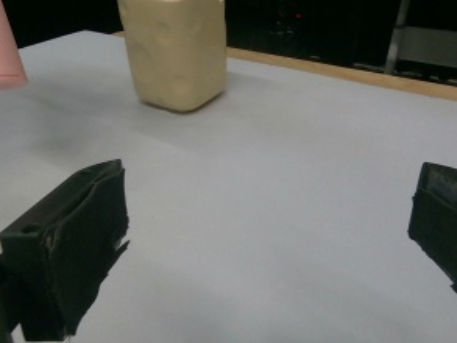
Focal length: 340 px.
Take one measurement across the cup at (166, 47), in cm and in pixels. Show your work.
Actual size ≈ 9.8 cm
Endpoints: (127, 49), (225, 45)
Size in pixels = √((225 - 127)² + (49 - 45)²) = 98 px
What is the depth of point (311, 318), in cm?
16.9
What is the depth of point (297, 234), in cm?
21.4
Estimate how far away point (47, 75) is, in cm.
45.3
